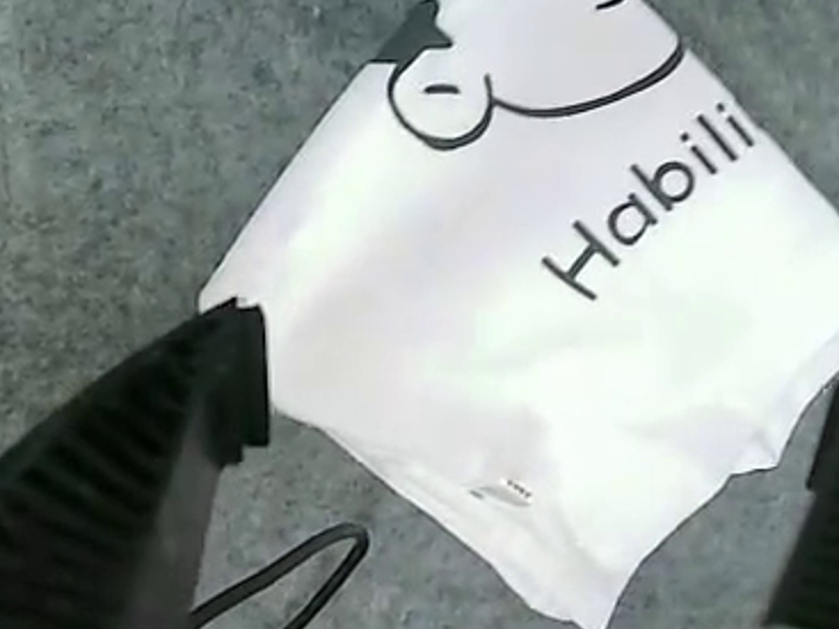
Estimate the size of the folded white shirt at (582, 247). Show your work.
Real size: about 14.3 cm
Opposite edges: (392, 488), (716, 80)
Size in the image = sqrt((716 - 392)^2 + (488 - 80)^2) = 521 px
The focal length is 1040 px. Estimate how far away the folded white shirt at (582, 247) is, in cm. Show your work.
Distance from the camera = focal length * real size / size in the image = 1040 * 14.3 / 521 = 28.5 cm
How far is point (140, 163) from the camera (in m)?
0.269
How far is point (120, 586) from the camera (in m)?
0.088
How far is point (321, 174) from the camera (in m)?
0.260
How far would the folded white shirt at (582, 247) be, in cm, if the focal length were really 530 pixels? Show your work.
Distance from the camera = focal length * real size / size in the image = 530 * 14.3 / 521 = 14.5 cm
